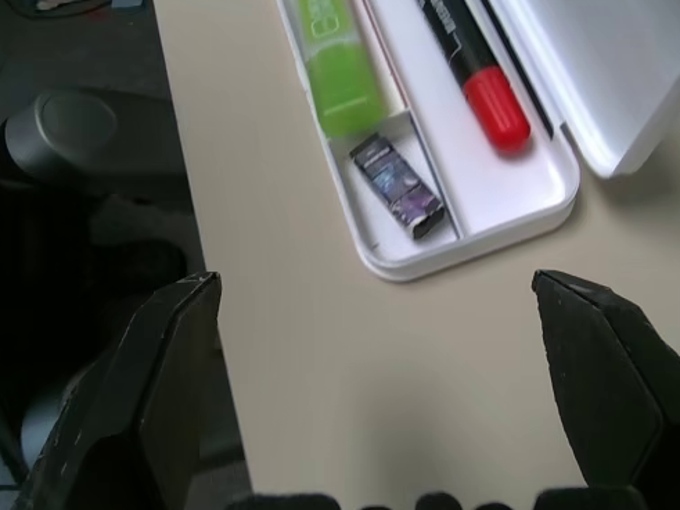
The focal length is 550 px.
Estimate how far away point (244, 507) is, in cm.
6.2
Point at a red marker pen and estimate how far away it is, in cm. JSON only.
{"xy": [474, 65], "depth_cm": 21.8}
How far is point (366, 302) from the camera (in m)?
0.213
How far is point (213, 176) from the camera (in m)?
0.248
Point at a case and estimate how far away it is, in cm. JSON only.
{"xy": [612, 21], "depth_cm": 16.5}
